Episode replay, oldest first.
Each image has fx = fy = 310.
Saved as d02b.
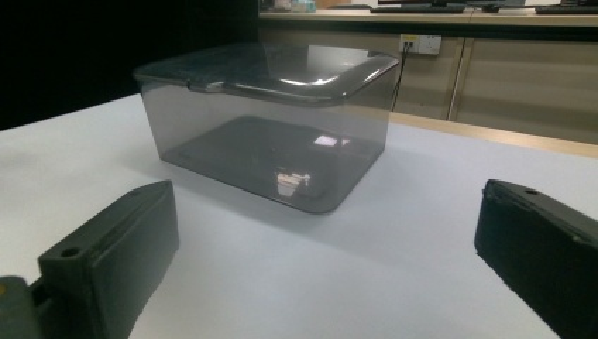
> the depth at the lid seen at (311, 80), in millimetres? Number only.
232
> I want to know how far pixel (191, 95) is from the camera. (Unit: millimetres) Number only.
272
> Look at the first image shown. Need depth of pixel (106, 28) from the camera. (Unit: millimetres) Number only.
1146
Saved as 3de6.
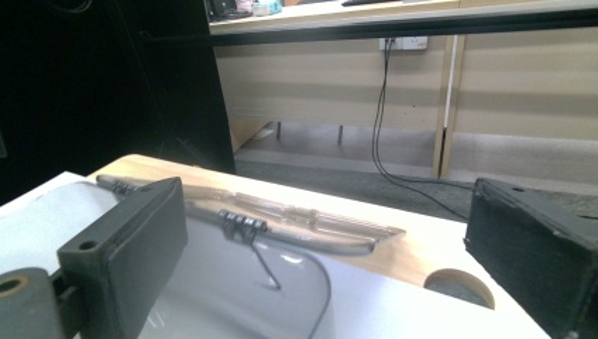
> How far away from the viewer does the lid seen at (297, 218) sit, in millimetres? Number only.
345
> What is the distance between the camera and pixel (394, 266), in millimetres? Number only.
270
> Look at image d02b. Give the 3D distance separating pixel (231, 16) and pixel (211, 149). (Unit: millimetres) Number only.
1259
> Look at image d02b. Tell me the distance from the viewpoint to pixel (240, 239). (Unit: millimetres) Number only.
235
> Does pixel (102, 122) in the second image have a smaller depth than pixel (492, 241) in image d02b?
No.
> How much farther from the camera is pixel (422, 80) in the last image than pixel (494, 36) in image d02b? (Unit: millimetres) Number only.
270
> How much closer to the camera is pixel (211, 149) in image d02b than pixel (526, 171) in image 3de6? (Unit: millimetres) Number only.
1057
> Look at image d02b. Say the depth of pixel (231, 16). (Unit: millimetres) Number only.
1346
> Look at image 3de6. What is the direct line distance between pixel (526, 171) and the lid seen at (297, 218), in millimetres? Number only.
1427
